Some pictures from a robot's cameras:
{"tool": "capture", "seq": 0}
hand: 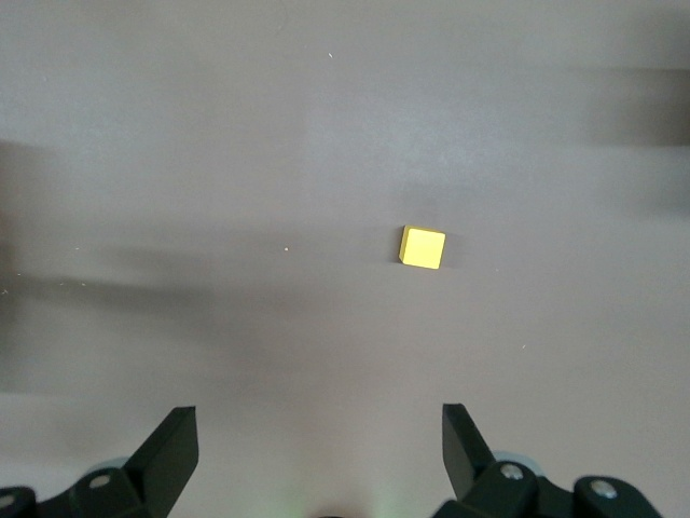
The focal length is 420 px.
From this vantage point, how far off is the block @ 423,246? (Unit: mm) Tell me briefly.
Close to 561 millimeters.
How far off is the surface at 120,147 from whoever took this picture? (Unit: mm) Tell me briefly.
It's about 588 millimeters away.
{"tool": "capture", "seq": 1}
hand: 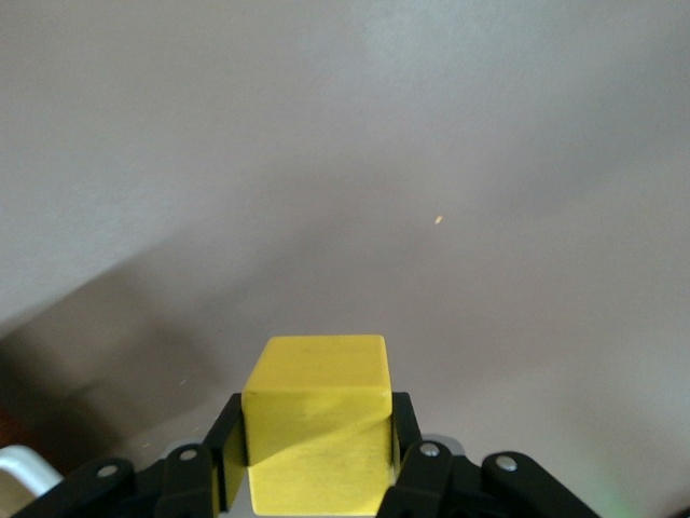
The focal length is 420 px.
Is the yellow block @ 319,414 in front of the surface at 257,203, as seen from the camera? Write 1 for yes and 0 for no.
1
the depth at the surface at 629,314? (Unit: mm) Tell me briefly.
About 401 millimeters.
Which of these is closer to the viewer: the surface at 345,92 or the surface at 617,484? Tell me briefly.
That would be the surface at 345,92.
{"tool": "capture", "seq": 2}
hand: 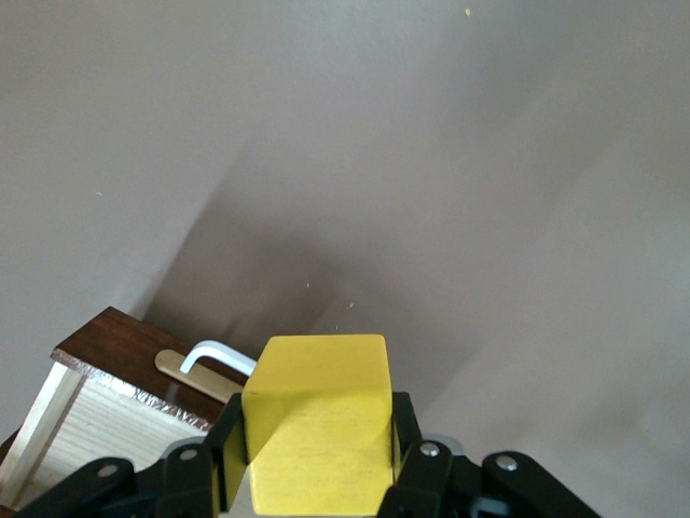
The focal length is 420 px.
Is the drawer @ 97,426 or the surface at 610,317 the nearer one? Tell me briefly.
That would be the drawer @ 97,426.
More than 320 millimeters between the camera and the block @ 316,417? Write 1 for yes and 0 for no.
0
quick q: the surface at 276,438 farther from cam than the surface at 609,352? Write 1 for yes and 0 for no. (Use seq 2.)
0
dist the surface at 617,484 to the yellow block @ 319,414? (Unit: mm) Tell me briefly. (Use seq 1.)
~504 millimeters
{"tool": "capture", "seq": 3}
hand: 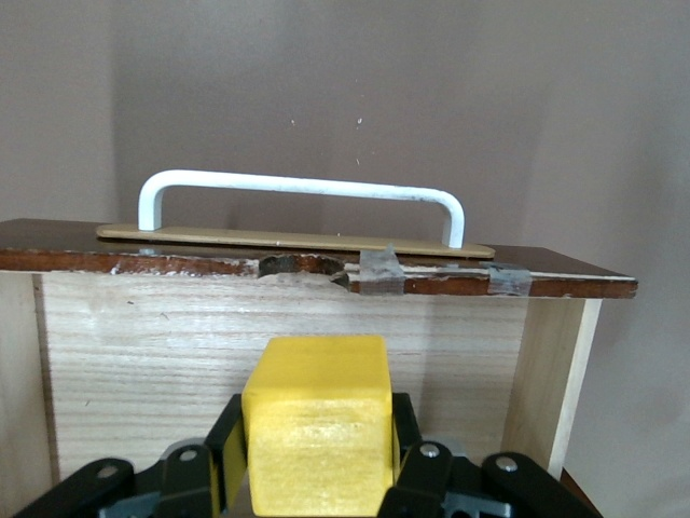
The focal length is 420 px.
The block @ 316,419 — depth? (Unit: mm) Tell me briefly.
Close to 137 millimeters.
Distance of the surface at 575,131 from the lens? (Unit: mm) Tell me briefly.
The camera is 364 millimeters from the surface at 575,131.
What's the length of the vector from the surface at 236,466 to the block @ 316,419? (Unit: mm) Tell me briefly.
Straight line: 29 millimeters.
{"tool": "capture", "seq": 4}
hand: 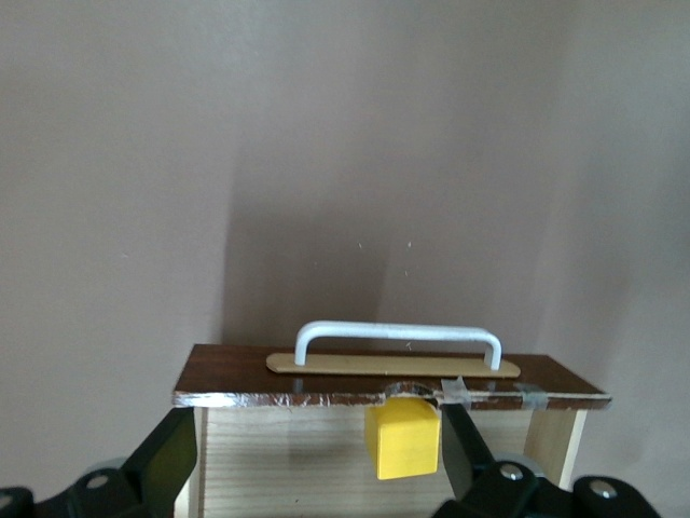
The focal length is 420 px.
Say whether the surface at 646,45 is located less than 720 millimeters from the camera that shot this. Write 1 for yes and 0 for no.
1
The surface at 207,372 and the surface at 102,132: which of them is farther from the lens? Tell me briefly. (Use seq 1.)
It would be the surface at 207,372.
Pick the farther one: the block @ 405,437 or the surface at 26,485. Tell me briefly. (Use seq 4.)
The surface at 26,485 is the more distant one.
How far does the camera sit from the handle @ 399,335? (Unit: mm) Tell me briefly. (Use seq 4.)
Roughly 312 millimeters from the viewpoint.
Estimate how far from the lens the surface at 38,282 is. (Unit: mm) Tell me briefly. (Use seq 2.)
451 millimeters.
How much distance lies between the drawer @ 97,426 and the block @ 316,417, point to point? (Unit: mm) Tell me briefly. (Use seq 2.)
~330 millimeters
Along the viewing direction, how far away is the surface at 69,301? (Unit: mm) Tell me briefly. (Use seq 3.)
The depth is 234 millimeters.
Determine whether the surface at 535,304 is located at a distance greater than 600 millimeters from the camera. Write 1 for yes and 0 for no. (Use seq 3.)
0
